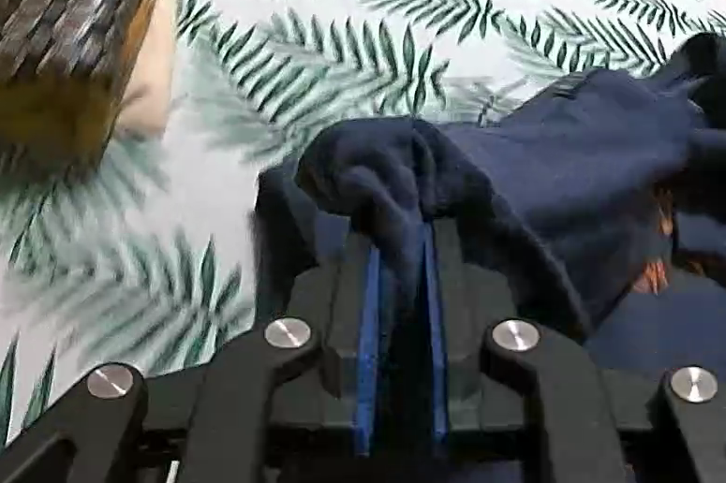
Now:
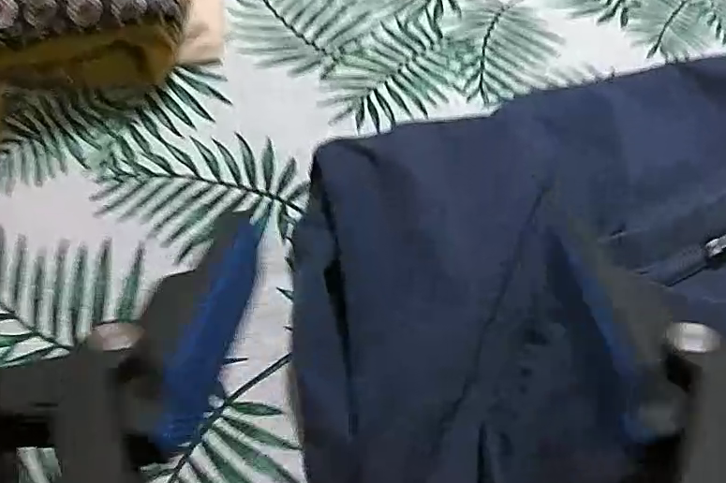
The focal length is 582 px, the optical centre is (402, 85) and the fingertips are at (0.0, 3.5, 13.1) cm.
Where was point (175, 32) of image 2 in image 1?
[113, 95]
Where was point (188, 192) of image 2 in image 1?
[113, 295]
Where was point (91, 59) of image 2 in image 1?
[11, 118]
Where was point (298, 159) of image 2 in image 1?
[244, 265]
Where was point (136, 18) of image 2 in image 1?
[61, 78]
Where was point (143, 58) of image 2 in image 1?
[72, 124]
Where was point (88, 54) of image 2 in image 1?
[7, 113]
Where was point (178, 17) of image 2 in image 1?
[117, 78]
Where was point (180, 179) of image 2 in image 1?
[104, 278]
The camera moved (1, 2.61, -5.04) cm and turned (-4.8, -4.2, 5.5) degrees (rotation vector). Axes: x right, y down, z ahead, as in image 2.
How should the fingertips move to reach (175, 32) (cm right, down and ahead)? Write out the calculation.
Match in image 1: (113, 95)
Lens distortion: too large to triangulate
Depth by eye: about 30.9 cm
Right of the camera: about -12.8 cm
Down from the camera: about -3.0 cm
From the fingertips = (right, down, depth) - fingertips = (-12.8, -3.0, 30.9) - (0.0, 3.5, 13.1) = (-12.8, -6.5, 17.8) cm
Between the fingers? no
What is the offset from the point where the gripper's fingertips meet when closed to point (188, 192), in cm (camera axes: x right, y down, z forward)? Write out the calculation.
Match in image 1: (113, 295)
Lens distortion: too large to triangulate
Depth by eye: about 26.9 cm
Right of the camera: about -10.5 cm
Down from the camera: about 5.2 cm
From the fingertips = (right, down, depth) - fingertips = (-10.5, 5.2, 26.9) - (0.0, 3.5, 13.1) = (-10.5, 1.7, 13.8) cm
Between the fingers? no
